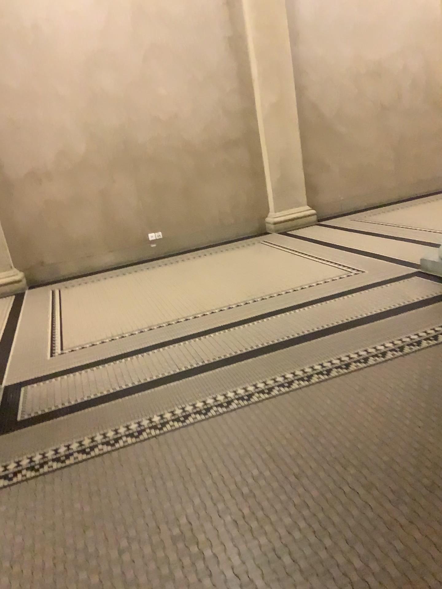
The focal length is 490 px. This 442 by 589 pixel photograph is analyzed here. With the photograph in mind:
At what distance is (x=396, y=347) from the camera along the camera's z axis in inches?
120

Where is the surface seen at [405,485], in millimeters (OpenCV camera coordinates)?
(717, 765, 1894)

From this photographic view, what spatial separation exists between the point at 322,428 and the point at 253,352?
3.49 feet

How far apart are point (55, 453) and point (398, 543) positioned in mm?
1692

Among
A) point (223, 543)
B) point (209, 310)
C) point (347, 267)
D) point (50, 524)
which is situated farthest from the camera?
point (347, 267)

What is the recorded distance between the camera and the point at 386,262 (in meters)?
4.68

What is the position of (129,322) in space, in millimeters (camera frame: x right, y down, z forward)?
(-804, 301, 4324)

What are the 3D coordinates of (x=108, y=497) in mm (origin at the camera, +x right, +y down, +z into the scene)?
(-485, 907, 2123)

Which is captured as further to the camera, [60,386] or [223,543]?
[60,386]

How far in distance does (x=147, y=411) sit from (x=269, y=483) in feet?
3.14

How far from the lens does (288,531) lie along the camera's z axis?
177 centimetres

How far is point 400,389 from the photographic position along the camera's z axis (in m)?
2.58

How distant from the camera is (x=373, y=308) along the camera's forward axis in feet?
12.2

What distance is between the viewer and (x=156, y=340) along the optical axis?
3857 millimetres

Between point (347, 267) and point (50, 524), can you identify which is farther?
point (347, 267)

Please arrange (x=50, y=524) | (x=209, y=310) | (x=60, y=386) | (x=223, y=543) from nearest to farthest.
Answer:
(x=223, y=543)
(x=50, y=524)
(x=60, y=386)
(x=209, y=310)

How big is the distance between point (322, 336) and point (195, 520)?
180 cm

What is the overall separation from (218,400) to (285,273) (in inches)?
96.0

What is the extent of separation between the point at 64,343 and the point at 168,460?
2113mm

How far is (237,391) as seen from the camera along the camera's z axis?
2.79 meters

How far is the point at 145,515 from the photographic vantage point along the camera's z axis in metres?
1.97

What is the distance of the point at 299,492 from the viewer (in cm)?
196
